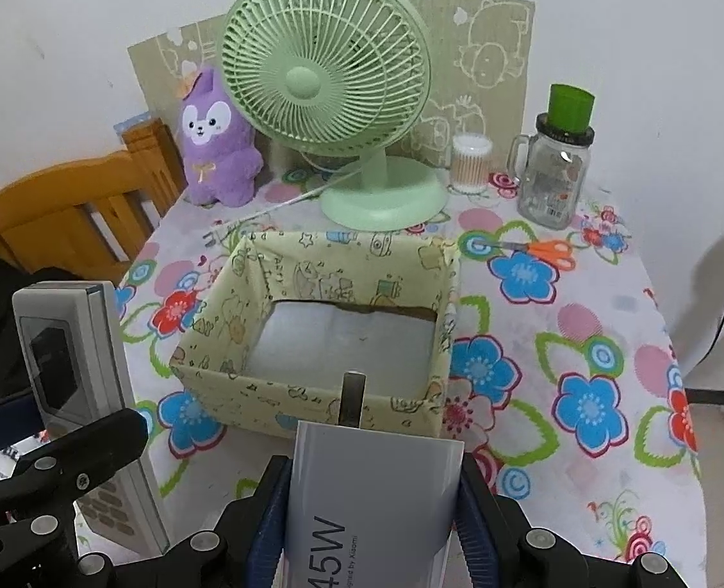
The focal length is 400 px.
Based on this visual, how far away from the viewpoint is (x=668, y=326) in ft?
2.37

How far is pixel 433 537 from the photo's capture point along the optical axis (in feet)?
0.28

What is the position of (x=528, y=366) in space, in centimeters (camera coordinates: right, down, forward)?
(15.4, 6.3, 33.7)

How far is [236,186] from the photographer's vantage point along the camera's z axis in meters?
0.55

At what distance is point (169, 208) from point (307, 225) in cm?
32.7

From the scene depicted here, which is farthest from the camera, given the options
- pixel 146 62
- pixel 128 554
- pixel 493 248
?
pixel 146 62

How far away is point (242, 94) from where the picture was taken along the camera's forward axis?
1.157 ft

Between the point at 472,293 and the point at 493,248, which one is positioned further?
the point at 493,248

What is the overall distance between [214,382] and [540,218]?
42.2 cm

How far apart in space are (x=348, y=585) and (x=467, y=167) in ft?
1.68

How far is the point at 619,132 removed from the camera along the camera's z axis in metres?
0.47

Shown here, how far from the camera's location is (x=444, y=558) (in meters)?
0.09

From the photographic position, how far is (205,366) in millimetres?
291

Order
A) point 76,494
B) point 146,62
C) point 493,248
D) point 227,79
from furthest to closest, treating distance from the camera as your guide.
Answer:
point 146,62 → point 493,248 → point 227,79 → point 76,494

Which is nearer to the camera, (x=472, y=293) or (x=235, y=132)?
(x=472, y=293)

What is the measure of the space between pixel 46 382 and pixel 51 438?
0.086 ft

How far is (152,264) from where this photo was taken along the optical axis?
505 millimetres

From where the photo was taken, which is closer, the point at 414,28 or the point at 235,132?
the point at 414,28

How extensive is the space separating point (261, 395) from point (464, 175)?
1.347 ft

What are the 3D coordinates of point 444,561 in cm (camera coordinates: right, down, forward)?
(2.3, 7.1, 8.6)

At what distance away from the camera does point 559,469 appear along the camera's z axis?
0.27m

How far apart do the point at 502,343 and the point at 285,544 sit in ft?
1.02

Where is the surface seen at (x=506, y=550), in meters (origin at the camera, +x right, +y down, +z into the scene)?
(0.030, 0.051, 0.064)
